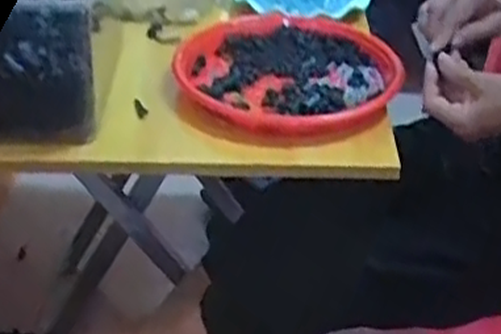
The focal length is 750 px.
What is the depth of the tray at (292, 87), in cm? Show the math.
Endpoints: (172, 65), (402, 86)
Real size ≈ 26.2 cm
Size in pixels = √((402 − 172)² + (86 − 65)²) = 231 px
Depth = focal length × real size / size in pixels = 750 × 26.2 / 231 = 85.1 cm
